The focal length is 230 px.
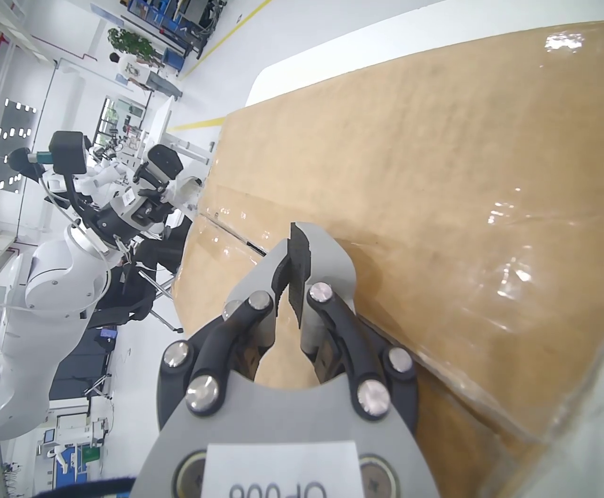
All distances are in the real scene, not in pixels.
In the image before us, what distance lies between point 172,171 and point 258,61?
2.455 m

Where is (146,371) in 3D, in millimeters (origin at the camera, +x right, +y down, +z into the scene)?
(-1867, 1667, 2797)

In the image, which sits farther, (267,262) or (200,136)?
(200,136)

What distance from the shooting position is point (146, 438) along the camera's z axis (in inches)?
98.69

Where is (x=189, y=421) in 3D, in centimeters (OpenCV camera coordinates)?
(-2.4, 4.3, 5.1)

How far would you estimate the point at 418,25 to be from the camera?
0.267 meters

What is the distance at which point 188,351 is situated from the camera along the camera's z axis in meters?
0.068

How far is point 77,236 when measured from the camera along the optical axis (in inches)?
11.18

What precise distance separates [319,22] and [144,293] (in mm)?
2363

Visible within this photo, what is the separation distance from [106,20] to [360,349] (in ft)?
24.870

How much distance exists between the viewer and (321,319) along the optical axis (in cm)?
8.0

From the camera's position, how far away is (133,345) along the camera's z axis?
349.6 cm

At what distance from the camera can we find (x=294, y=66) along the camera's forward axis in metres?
0.483

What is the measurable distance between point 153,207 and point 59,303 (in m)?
0.172

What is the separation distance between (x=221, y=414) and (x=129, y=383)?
4676 millimetres

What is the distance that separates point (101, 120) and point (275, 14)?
5.334 meters

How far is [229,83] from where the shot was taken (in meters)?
2.652

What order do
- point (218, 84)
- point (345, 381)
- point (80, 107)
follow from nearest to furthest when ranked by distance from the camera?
point (345, 381)
point (218, 84)
point (80, 107)

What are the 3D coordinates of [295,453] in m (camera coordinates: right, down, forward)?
(0.000, 0.046, 0.046)

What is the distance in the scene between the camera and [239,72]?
2472 millimetres

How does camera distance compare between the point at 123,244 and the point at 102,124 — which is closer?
the point at 123,244

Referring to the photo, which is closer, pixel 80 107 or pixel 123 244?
pixel 123 244

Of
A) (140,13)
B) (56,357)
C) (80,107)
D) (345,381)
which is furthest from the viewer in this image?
(80,107)
